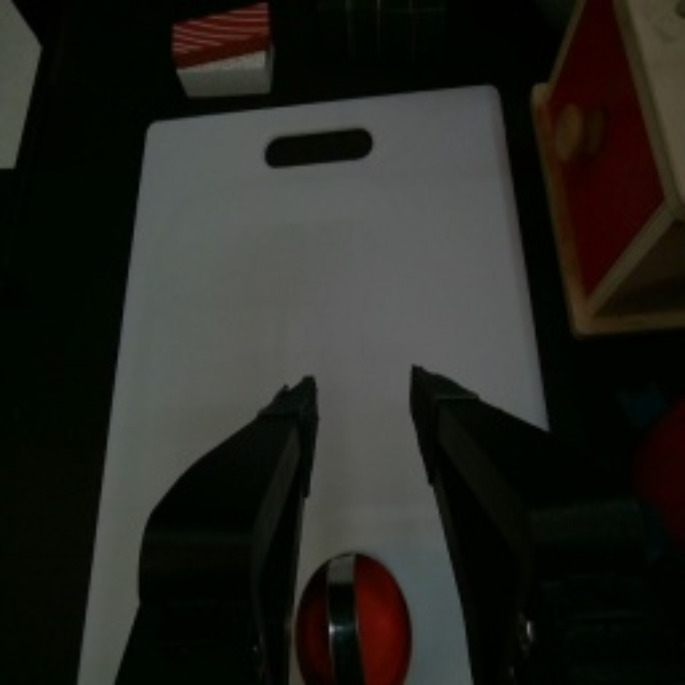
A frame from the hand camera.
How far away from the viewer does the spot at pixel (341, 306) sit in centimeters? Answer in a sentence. From the lens, the spot at pixel (341, 306) is about 25.3 centimeters away.
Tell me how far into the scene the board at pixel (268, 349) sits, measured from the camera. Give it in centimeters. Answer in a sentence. The distance between the lens and the board at pixel (268, 349) is 25.0 centimeters.
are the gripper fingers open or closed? The gripper fingers are open.
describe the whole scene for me A dim view looks down past two black gripper fingers at a white cutting board on a dark surface. A rounded red object with a shiny metallic band sits near the bottom between the fingers. A wooden box with a red front and round knob is on the right, and a red and white block is beyond the far edge of the board.
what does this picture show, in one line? A dark wrist-camera shot of a robot gripper over a white board, with a few red items around it.
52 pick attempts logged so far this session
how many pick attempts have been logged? 52 pick attempts have been logged so far.
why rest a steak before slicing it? Resting helps the meat hold on to its juices when it's cut.
